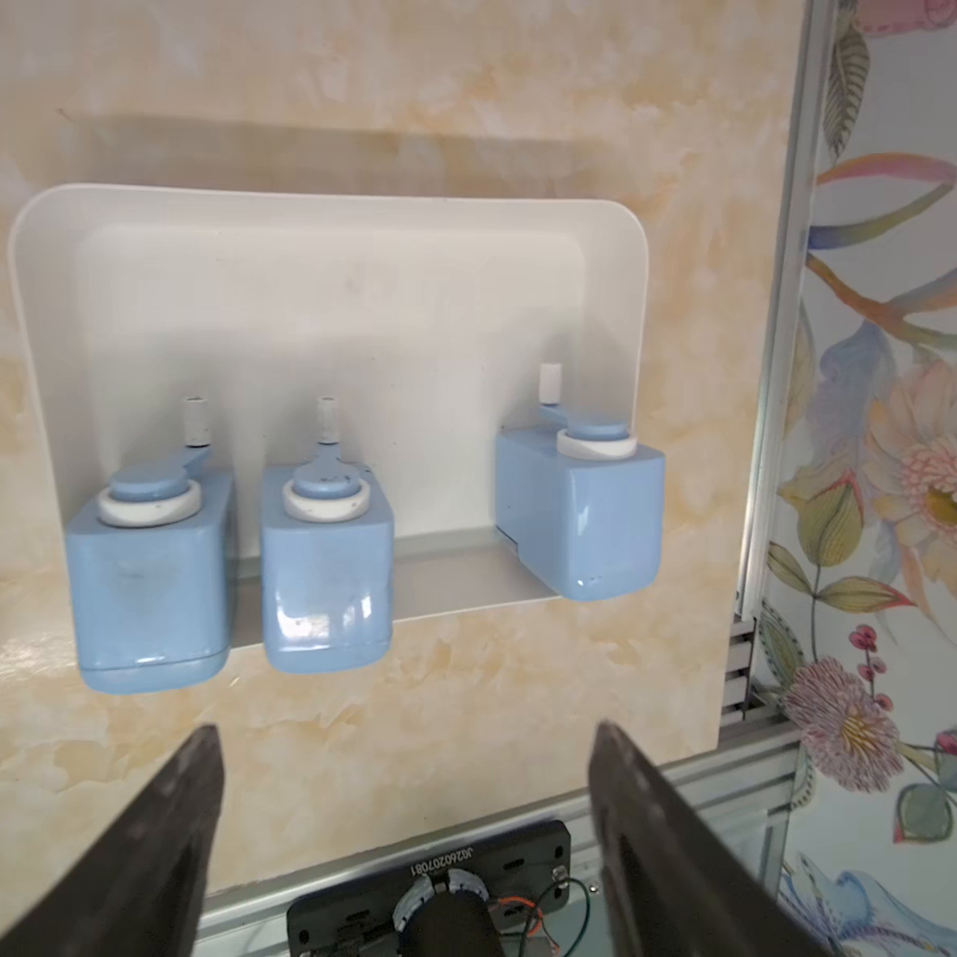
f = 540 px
What planar nudge makes the fingers point straight at the white rectangular plastic tray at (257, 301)?
73 mm left, 38 mm up.
Sideways adjustment for the light blue pencil sharpener at (576, 476)?
71 mm right.
Along the approach axis, how far is the white rectangular plastic tray ahead of the jaws?
About 193 mm.
How far ahead, along the approach direction, is the light blue pencil sharpener at (576, 476) from the gripper fingers?
About 141 mm.
